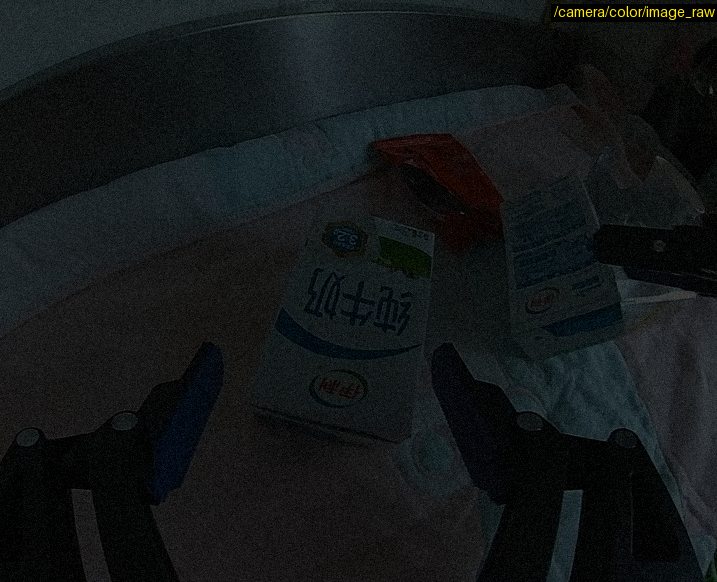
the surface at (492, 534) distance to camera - 14.3 centimetres
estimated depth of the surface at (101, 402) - 14.3 centimetres
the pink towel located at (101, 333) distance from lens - 16.2 centimetres
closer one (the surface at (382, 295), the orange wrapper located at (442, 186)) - the surface at (382, 295)
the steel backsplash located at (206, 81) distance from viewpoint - 17.5 centimetres
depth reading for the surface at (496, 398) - 8.8 centimetres
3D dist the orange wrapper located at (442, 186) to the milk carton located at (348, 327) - 14.2 centimetres
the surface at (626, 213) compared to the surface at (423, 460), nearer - the surface at (423, 460)
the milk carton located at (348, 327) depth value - 14.9 centimetres
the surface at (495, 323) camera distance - 21.5 centimetres
